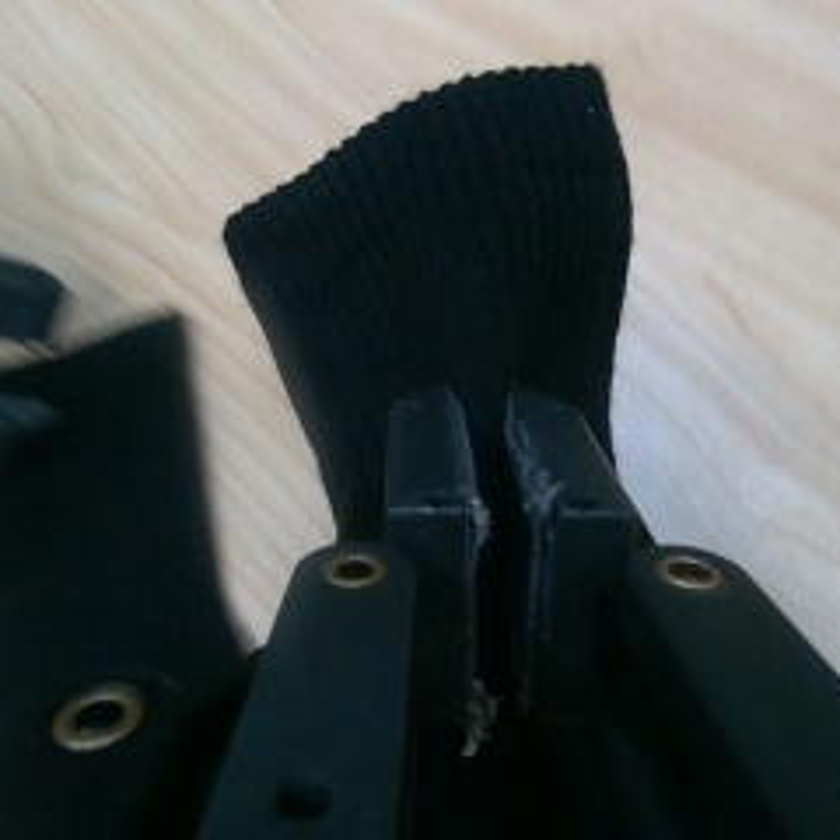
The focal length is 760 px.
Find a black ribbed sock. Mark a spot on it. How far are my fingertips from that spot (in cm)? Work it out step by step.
Where the fingertips would meet: at (461, 463), depth: about 11.2 cm
Black ribbed sock: at (432, 260), depth: about 11.4 cm
Ahead = object depth - fingertip depth = 11.4 - 11.2 = 0.2 cm
Right of the fingertips: about -0.4 cm
Down from the fingertips: about -3.0 cm
Straight-line distance = sqrt(ahead^2 + right^2 + down^2) = sqrt(0.2^2 + (-0.4)^2 + (-3.0)^2) = 3.0 cm
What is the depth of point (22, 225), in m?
0.256
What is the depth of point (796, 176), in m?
0.221
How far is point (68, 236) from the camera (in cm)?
25.0
